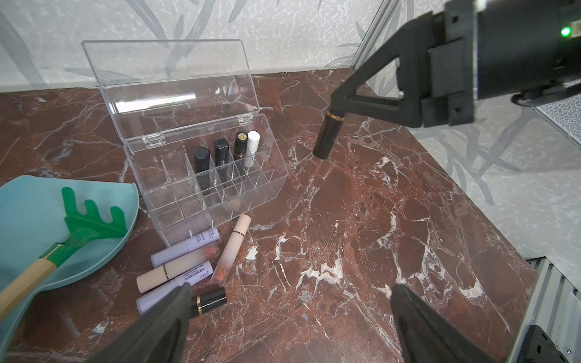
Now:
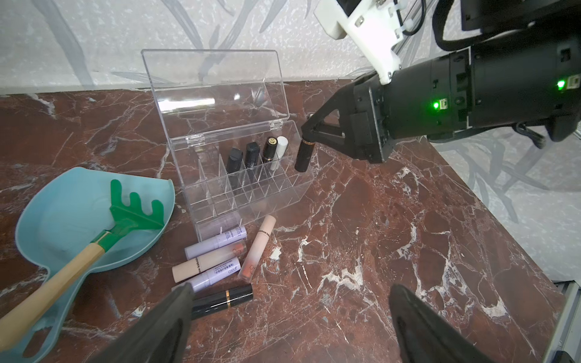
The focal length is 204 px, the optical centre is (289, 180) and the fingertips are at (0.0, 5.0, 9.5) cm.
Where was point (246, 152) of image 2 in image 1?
[214, 149]
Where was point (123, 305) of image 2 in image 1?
[82, 322]
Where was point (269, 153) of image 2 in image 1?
[240, 149]
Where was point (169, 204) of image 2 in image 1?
[132, 210]
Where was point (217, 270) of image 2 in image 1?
[187, 276]
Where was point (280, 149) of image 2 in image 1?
[251, 145]
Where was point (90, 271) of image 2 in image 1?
[39, 290]
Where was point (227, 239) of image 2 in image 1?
[197, 242]
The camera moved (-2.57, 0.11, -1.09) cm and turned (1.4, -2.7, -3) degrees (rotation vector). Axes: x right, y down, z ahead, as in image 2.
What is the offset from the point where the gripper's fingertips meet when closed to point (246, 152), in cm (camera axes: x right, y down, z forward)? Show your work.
Match in image 1: (214, 149)
Lens distortion: small
Corrected for the turn = (214, 149) rotated by (-1.4, 2.7, 3) degrees = (227, 151)
Disparity in x = 227 - 246 = -19 px
Pixels from centre = 227 - 289 = -62 px
Depth = (focal length * move right - pixels from centre * move ahead) / disparity = (204 * (-2.57) - (-62) * (-1.09)) / (-19) = (-524.28 - 67.58) / (-19) = -591.86 / (-19) = 31.2 cm
Right of the camera ≈ -6.5 cm
Down from the camera ≈ -4.1 cm
Offset = (right, down, depth) - fingertips = (-6.5, -4.1, 31.2) - (0.0, 5.0, 9.5) = (-6.5, -9.1, 21.7) cm
Between the fingers? no
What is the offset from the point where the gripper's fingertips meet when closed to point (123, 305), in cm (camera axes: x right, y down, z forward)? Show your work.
Match in image 1: (82, 322)
Lens distortion: small
Corrected for the turn = (82, 322) rotated by (-1.4, 2.7, 3) degrees = (91, 312)
Disparity in x = 91 - 123 = -32 px
Pixels from centre = 91 - 289 = -198 px
Depth = (focal length * move right - pixels from centre * move ahead) / disparity = (204 * (-2.57) - (-198) * (-1.09)) / (-32) = (-524.28 - 215.82) / (-32) = -740.1 / (-32) = 23.1 cm
Right of the camera ≈ -18.8 cm
Down from the camera ≈ 13.3 cm
Offset = (right, down, depth) - fingertips = (-18.8, 13.3, 23.1) - (0.0, 5.0, 9.5) = (-18.8, 8.3, 13.6) cm
Between the fingers? no
